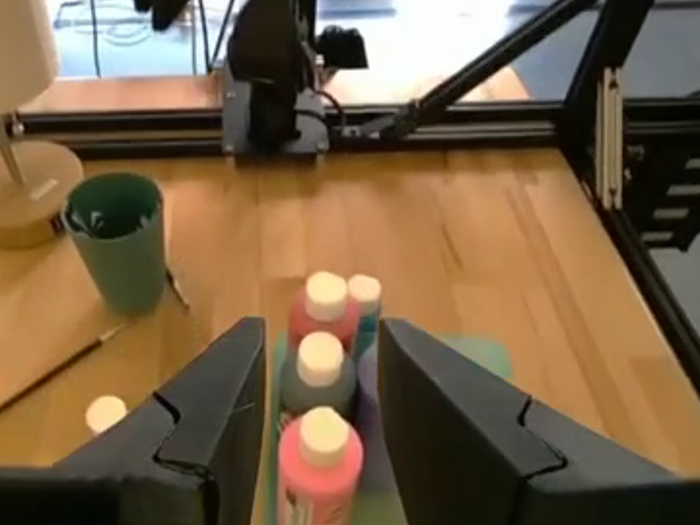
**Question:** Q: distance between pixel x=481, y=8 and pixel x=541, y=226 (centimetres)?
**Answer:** about 239.1 cm

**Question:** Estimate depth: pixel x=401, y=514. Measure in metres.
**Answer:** about 0.494 m

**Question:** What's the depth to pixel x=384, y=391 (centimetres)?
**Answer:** about 10.2 cm

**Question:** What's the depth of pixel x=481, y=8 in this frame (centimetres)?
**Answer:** about 282.1 cm

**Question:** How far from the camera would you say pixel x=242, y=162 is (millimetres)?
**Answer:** about 740 mm

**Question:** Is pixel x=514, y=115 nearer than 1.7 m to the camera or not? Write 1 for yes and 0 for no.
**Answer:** 1

